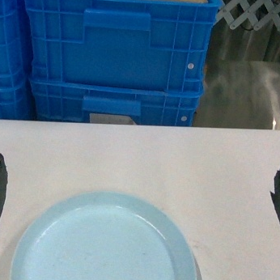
Question: What forward distance along the tool axis separates the fingertips from the blue tray at pixel column 104, row 242?
Answer: 15.6 cm

Question: How far above or below the gripper's pointing line does the blue tray at pixel column 104, row 242 sit in the in-hand camera?
Answer: down by 25.7 cm

Question: What lateral offset separates the blue tray at pixel column 104, row 242 from the gripper's fingertips?
Answer: left by 1.8 cm

